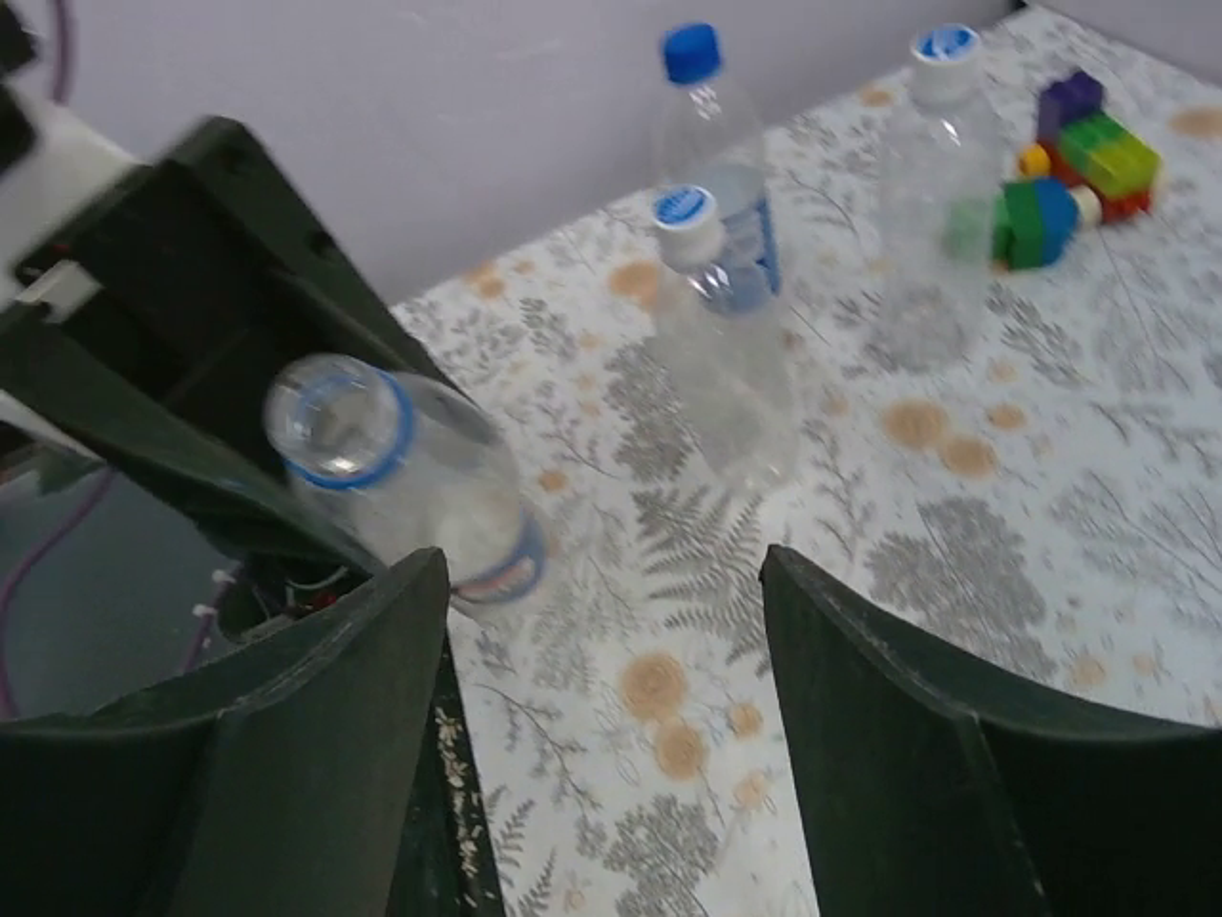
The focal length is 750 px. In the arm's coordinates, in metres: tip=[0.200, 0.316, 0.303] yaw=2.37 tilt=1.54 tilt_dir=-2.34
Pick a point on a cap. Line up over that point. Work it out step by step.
Cap: at (690, 46)
Spot straight below the gripper: (777, 855)
Offset right in the image ≈ 0.029 m (measured in the arm's xy plane; from this camera angle, the point appears left of the landing spot)
Offset up in the image ≈ 0.324 m
Image right, in the arm's axes = (cos(yaw), sin(yaw)) = (cos(2.37), sin(2.37)) = (-0.717, 0.697)
Image up, in the arm's axes = (-sin(yaw), cos(yaw)) = (-0.697, -0.717)
Move = offset right * image right + offset up * image up = 0.029 * (-0.717, 0.697) + 0.324 * (-0.697, -0.717) = (-0.247, -0.212) m
New position = tip + move = (0.200, 0.316) + (-0.247, -0.212) = (-0.047, 0.104) m
Length of the move = sqrt((-0.247)^2 + (-0.212)^2) = 0.326 m
Lined up to begin with (within 0.02 m)? 0.326 >= 0.02, so no
